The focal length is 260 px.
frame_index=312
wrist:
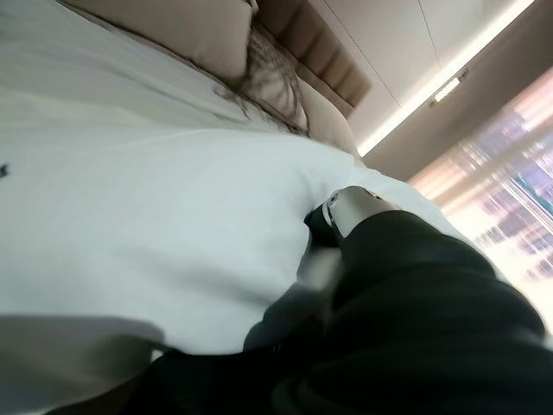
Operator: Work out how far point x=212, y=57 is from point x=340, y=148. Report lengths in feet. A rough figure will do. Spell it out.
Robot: Three feet
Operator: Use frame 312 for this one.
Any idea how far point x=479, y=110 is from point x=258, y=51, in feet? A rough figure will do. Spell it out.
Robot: Seven feet
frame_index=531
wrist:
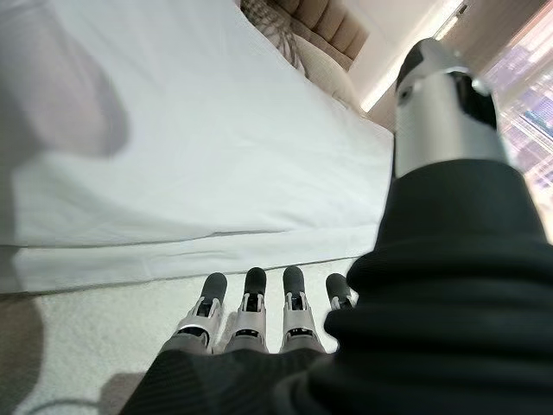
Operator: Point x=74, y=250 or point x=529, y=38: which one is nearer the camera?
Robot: Point x=74, y=250
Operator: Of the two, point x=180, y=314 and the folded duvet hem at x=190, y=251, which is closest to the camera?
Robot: Point x=180, y=314
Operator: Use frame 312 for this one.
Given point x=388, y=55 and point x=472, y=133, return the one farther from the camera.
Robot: Point x=472, y=133
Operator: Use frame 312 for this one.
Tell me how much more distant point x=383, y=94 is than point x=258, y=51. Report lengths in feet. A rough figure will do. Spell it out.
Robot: Four feet
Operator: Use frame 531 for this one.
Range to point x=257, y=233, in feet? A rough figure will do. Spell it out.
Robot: One foot
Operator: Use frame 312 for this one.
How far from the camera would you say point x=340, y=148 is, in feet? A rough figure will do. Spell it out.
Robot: Five feet
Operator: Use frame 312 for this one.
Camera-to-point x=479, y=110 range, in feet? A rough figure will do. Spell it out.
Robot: Seven feet
